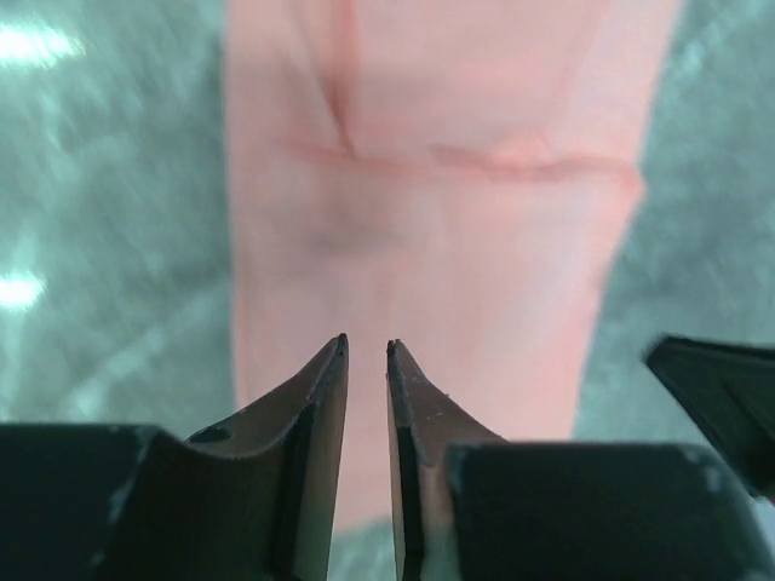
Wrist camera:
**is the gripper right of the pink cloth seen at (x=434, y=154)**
nope

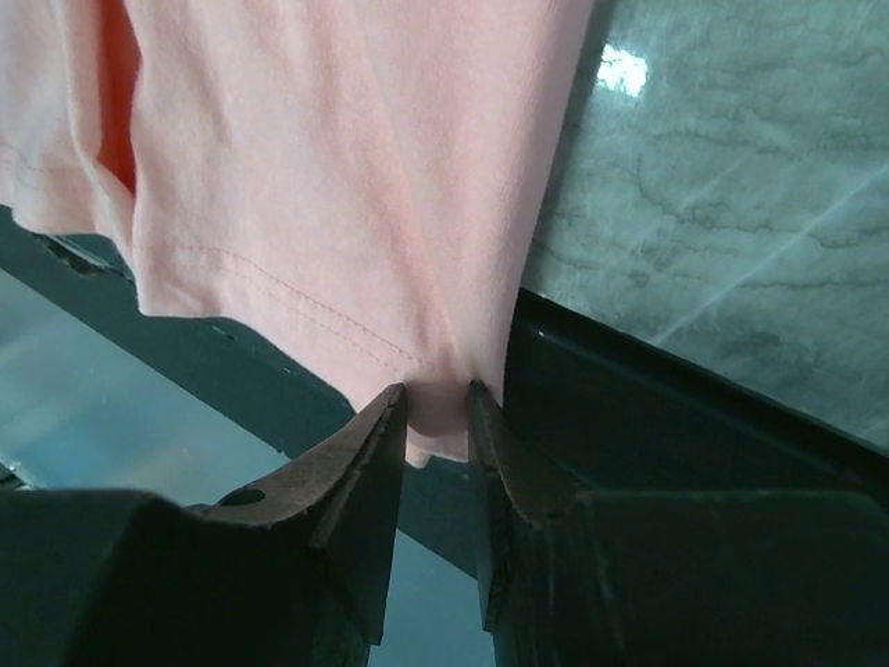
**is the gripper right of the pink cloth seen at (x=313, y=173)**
yep

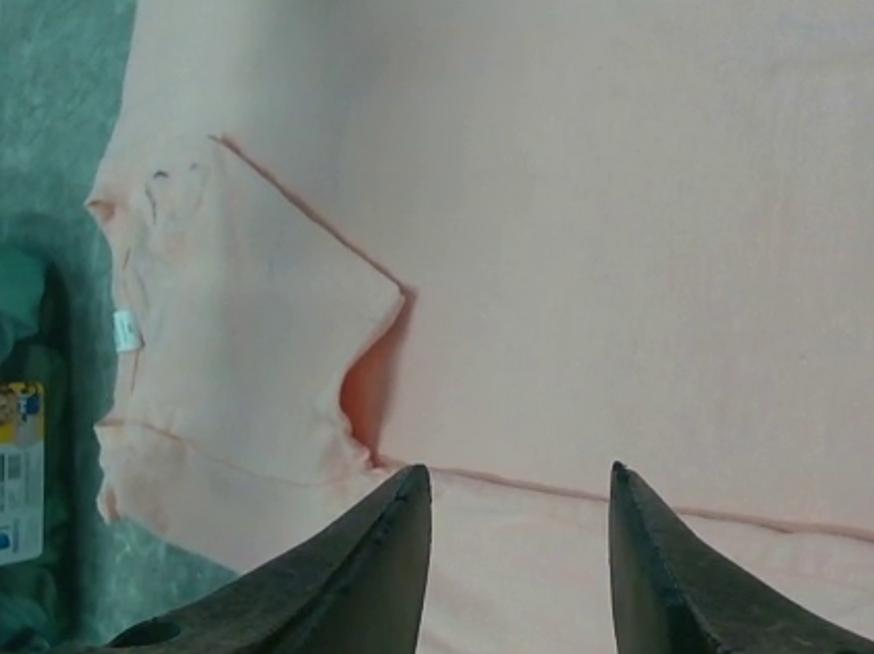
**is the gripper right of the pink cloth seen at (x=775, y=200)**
nope

